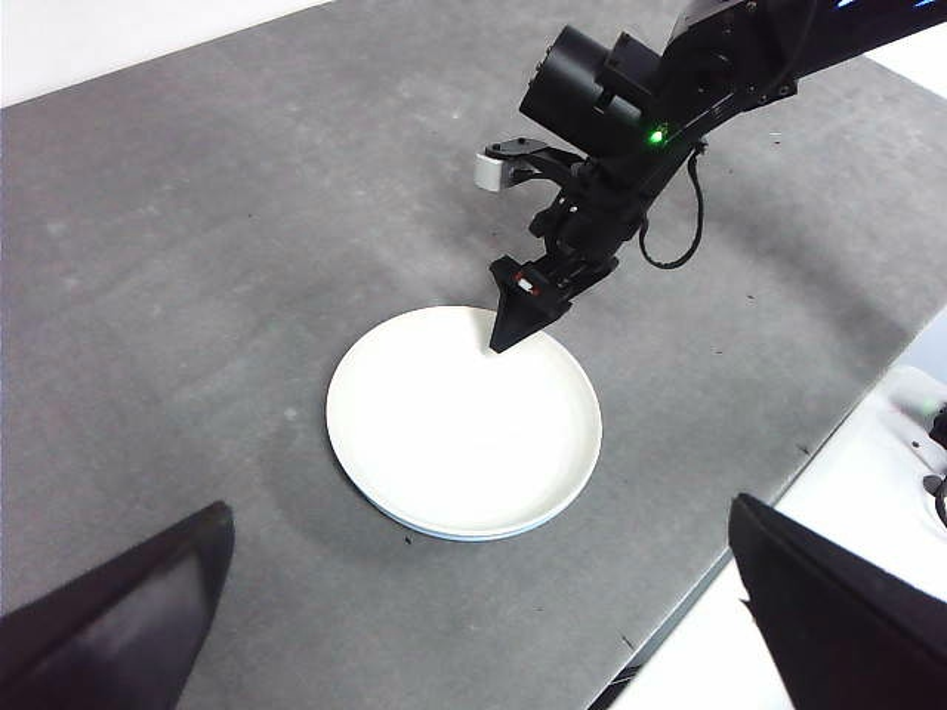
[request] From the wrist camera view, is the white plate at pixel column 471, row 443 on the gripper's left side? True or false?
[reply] true
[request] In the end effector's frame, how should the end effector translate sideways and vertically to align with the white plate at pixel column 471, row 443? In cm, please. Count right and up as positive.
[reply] -1.1, -16.7
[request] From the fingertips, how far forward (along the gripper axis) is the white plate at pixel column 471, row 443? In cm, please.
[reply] 34.4
